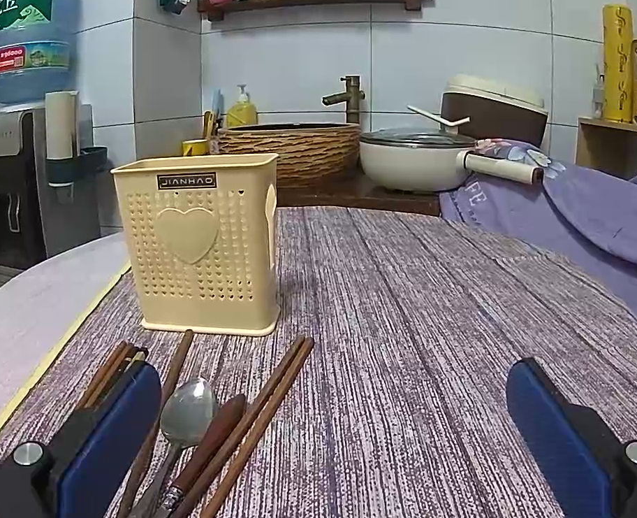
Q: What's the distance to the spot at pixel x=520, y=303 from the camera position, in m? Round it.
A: about 0.42 m
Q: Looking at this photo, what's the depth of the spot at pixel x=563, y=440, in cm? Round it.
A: about 7 cm
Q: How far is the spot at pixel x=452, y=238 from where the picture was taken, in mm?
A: about 637 mm
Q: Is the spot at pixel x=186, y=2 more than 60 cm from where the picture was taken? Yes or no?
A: yes
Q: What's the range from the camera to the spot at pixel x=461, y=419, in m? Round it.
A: about 0.26 m
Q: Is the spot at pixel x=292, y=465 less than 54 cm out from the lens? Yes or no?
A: yes
